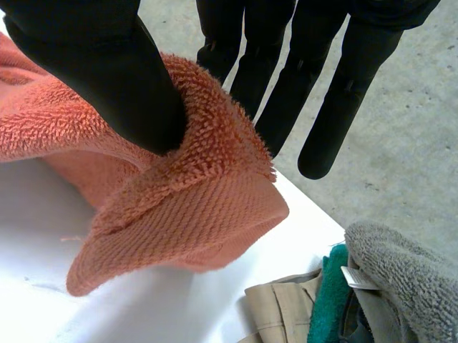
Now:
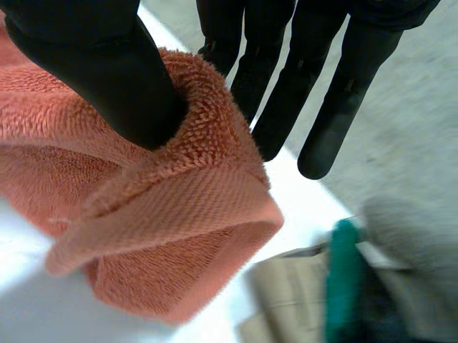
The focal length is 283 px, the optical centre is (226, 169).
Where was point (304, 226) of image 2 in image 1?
[303, 253]
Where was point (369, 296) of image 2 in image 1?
[349, 316]
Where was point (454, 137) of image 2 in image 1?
[444, 159]
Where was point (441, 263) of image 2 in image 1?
[399, 281]
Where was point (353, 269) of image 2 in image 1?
[340, 291]
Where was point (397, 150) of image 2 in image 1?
[392, 174]
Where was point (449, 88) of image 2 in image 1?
[432, 115]
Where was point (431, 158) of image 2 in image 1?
[426, 181]
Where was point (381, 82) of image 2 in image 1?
[368, 113]
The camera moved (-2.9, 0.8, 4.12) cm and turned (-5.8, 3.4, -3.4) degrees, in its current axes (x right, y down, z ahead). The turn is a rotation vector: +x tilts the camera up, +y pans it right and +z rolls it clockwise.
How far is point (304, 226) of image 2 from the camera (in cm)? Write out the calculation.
Same point in image 1: (303, 253)
Lens distortion: small
Without the rotation = (303, 253) rotated by (5.8, -3.4, 3.4) degrees = (279, 225)
Shift in x = 279 − 304 = -25 px
Pixels from centre = 279 − 226 = 53 px
Depth = (focal length × move right − pixels from centre × move ahead) / shift = (283 × (-2.9) − 53 × 4.12) / (-25) = (-820.7 − 218.36) / (-25) = -1039.06 / (-25) = 41.6 cm
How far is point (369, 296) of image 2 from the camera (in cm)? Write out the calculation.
Same point in image 1: (349, 316)
Lens distortion: small
Without the rotation = (349, 316) rotated by (5.8, -3.4, 3.4) degrees = (317, 285)
Shift in x = 317 − 369 = -52 px
Pixels from centre = 317 − 226 = 91 px
Depth = (focal length × move right − pixels from centre × move ahead) / shift = (283 × (-2.9) − 91 × 4.12) / (-52) = (-820.7 − 374.92) / (-52) = -1195.62 / (-52) = 23.0 cm
